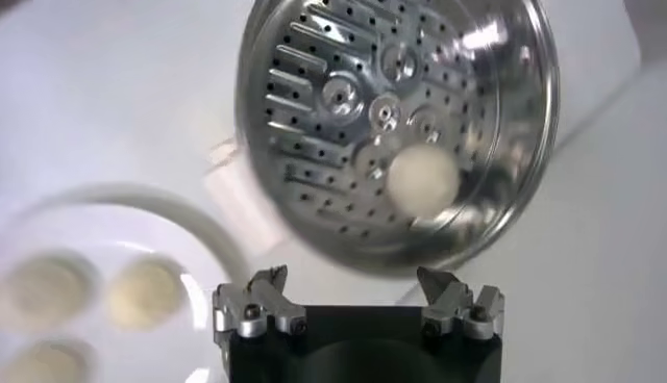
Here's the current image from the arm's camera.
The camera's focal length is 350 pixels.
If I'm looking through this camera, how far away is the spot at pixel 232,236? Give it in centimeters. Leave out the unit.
46.0

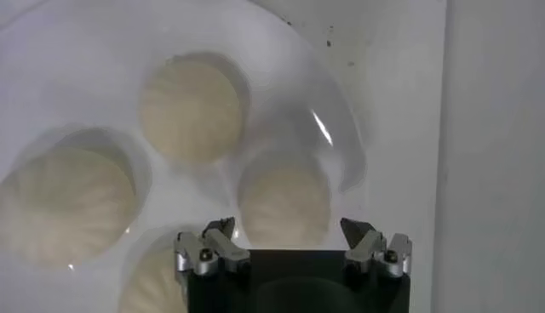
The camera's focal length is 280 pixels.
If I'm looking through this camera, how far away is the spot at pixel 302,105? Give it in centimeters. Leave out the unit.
25.9

